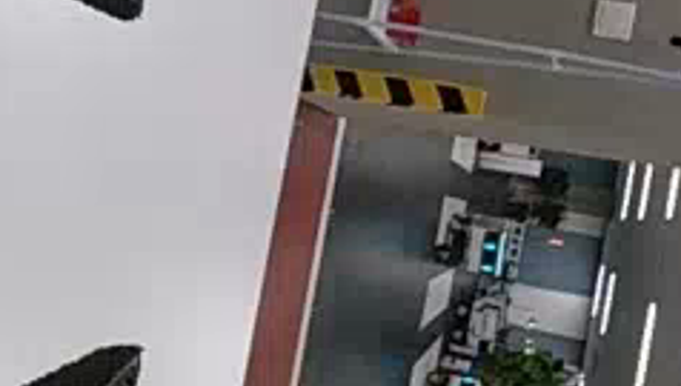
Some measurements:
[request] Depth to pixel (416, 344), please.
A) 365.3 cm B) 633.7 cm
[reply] B)
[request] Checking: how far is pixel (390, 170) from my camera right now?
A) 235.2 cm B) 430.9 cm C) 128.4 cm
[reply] B)
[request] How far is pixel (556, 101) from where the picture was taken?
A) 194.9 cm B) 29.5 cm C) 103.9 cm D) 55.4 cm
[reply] A)
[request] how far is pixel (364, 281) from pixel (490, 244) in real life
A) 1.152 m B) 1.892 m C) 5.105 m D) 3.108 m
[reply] D)
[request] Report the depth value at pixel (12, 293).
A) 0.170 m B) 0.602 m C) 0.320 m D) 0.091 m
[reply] C)
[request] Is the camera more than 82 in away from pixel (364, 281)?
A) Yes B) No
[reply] A)
